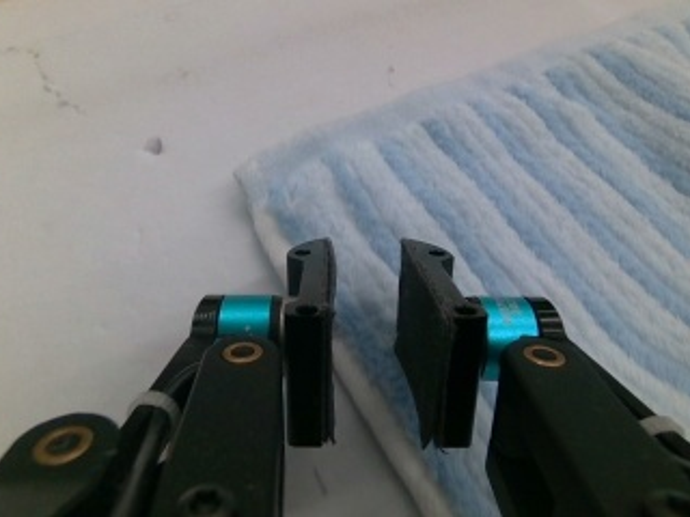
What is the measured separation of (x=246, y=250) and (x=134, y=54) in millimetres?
90

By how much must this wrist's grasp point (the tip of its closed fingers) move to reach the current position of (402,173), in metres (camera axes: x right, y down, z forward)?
(0.013, -0.033, 0.027)

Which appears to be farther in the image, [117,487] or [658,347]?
[658,347]

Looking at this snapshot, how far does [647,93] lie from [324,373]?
0.166 metres

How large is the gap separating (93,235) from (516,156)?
12.6 cm

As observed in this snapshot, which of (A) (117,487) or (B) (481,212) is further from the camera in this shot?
(B) (481,212)

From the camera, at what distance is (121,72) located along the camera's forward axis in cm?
15.2

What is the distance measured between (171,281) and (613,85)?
0.166 metres

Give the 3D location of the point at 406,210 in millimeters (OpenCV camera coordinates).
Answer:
(17, -13, 131)

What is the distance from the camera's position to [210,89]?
15.2cm

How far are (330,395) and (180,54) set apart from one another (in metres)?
0.136

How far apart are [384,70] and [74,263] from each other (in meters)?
0.118

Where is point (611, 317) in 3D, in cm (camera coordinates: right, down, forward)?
(6.8, 1.5, 12.3)

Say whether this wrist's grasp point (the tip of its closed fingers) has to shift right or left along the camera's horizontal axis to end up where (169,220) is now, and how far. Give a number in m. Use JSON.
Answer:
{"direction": "left", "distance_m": 0.051}

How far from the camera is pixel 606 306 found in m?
0.124

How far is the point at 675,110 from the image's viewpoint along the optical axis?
0.169 m

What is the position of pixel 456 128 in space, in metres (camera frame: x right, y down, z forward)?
(0.036, -0.042, 0.153)

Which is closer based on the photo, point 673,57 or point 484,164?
point 484,164

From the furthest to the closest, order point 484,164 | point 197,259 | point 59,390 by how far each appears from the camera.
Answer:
point 484,164 > point 197,259 > point 59,390

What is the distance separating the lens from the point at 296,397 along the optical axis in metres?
0.076

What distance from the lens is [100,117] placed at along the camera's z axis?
0.141m

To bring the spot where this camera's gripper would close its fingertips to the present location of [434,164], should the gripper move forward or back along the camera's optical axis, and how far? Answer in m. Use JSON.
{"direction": "forward", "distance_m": 0.030}

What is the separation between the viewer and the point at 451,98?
16.1cm

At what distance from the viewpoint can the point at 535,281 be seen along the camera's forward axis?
0.361 feet

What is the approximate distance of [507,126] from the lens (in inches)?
6.17

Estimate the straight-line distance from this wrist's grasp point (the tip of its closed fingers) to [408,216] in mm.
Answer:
26

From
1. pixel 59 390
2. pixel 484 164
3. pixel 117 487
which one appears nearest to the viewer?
pixel 117 487
